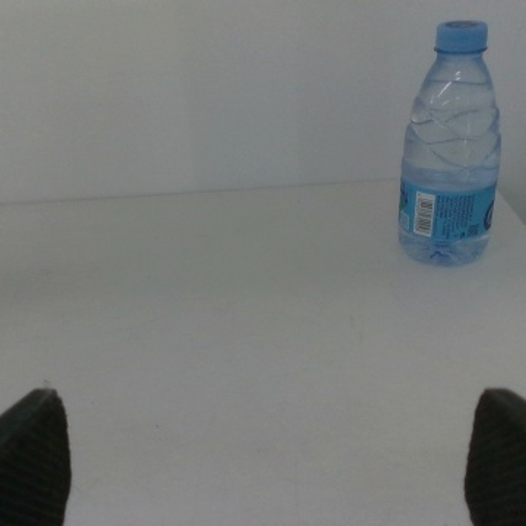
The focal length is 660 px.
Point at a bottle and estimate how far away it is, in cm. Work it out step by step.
Location: (453, 130)
Opposite edges: (405, 138), (500, 147)
Apparent size = sqrt((500 - 405)^2 + (147 - 138)^2) = 95 px
True size: about 6.2 cm
Depth = focal length * true size / apparent size = 660 * 6.2 / 95 = 43.1 cm
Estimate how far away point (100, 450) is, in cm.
35.1
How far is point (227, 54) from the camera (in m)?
0.57
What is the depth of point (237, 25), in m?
0.56
